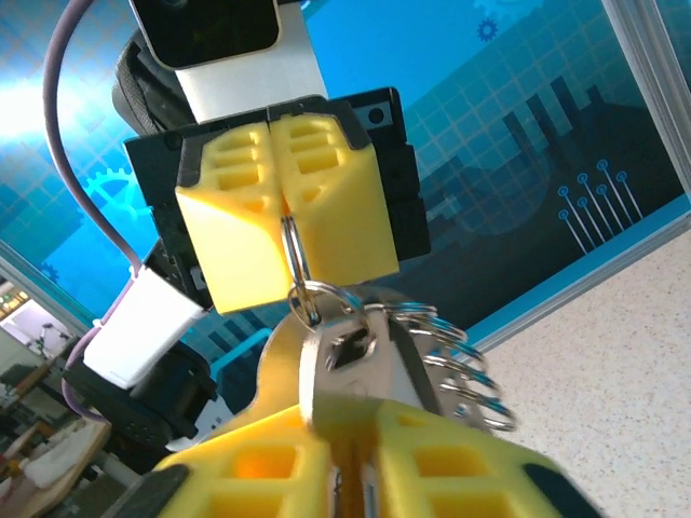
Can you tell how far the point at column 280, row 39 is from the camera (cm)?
about 14.2 centimeters

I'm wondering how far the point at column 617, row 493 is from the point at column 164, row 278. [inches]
about 20.1 inches

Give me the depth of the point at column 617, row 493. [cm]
about 45.4 centimeters

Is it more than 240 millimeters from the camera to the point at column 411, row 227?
no

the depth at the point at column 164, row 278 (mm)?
about 303 millimeters

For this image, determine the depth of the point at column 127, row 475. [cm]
about 202.0 centimeters

